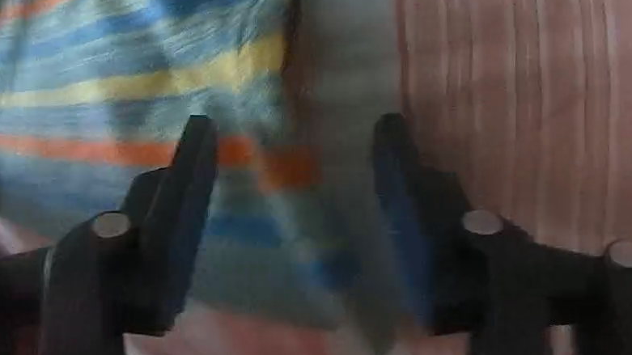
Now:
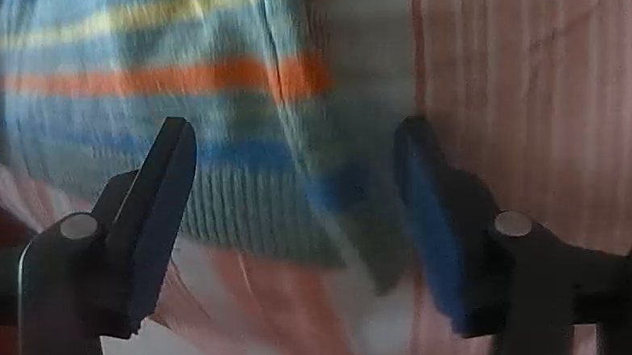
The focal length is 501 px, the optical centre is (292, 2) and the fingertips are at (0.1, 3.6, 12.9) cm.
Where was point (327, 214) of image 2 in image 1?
[323, 285]
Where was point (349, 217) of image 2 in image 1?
[345, 295]
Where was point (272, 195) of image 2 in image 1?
[269, 267]
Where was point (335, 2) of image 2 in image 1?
[319, 86]
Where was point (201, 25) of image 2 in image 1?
[188, 103]
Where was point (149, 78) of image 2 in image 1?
[139, 149]
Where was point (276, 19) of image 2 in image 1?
[262, 107]
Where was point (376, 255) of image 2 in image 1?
[372, 328]
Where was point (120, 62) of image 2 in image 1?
[110, 130]
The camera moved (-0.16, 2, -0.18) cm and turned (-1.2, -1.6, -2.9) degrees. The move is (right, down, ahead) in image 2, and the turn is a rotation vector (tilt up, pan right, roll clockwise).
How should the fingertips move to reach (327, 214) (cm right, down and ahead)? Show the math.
In image 1: (323, 285)
Lens distortion: too large to triangulate
Depth by eye ~ 12.7 cm
Right of the camera ~ 0.9 cm
Down from the camera ~ 5.8 cm
Offset = (right, down, depth) - fingertips = (0.9, 5.8, 12.7) - (0.1, 3.6, 12.9) = (0.8, 2.2, -0.2) cm
Would closing now pinch that exact spot? no
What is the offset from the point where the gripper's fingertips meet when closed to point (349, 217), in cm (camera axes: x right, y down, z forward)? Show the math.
In image 1: (345, 295)
Lens distortion: too large to triangulate
Depth by eye ~ 12.4 cm
Right of the camera ~ 1.5 cm
Down from the camera ~ 5.7 cm
Offset = (right, down, depth) - fingertips = (1.5, 5.7, 12.4) - (0.1, 3.6, 12.9) = (1.4, 2.1, -0.5) cm
Would closing now pinch that exact spot? no
